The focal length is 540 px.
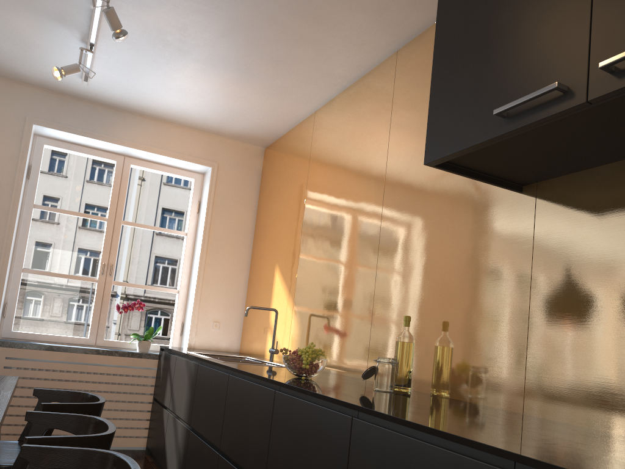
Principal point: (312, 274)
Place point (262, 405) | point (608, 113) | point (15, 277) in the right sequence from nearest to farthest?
point (608, 113) < point (262, 405) < point (15, 277)

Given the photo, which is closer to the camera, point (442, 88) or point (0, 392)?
point (442, 88)

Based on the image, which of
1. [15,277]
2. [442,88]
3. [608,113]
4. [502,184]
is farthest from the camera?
[15,277]

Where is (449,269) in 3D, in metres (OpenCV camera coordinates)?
(0.62, -0.03, 2.44)

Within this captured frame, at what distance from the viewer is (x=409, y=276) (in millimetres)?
2706

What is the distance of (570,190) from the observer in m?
1.92

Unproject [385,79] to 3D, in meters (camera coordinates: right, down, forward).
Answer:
(0.44, -1.17, 3.22)

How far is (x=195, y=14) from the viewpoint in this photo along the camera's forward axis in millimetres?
3011

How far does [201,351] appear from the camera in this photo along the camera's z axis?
13.9 ft

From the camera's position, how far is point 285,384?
2.14 meters

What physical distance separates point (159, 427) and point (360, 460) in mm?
2853

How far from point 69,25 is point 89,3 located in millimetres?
347

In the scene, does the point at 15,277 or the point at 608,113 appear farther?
the point at 15,277

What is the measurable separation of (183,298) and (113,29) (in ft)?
8.37

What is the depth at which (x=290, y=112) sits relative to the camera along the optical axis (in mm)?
4166

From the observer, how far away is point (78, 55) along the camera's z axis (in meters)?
3.64

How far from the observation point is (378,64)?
3323mm

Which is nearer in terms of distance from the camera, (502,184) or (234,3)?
(502,184)

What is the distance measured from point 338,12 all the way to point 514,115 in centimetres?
164

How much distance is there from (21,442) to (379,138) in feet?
8.30

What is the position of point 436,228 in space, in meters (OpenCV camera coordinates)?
(0.59, -0.22, 2.57)

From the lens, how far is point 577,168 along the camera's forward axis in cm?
187

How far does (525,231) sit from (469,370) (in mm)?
609
